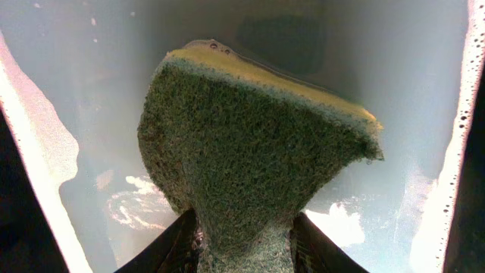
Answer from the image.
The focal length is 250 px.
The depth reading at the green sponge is 7 centimeters.
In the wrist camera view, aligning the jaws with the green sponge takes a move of 0 centimeters right and 4 centimeters up.
